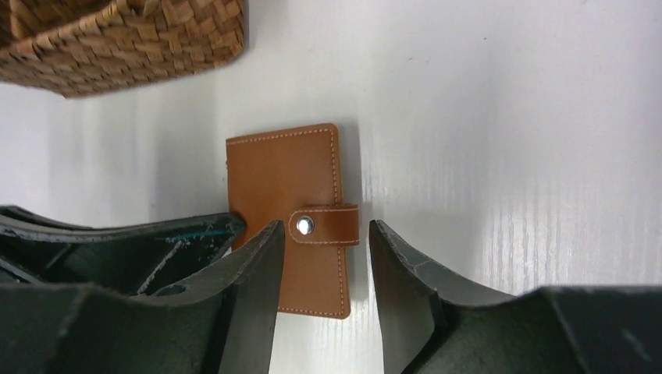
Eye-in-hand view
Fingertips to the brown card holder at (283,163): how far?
roughly 0.05 m
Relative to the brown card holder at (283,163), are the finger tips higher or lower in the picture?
lower
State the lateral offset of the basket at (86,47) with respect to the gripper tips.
0.13 m left
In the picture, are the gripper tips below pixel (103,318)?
no
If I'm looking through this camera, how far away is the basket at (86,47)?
roughly 0.18 m
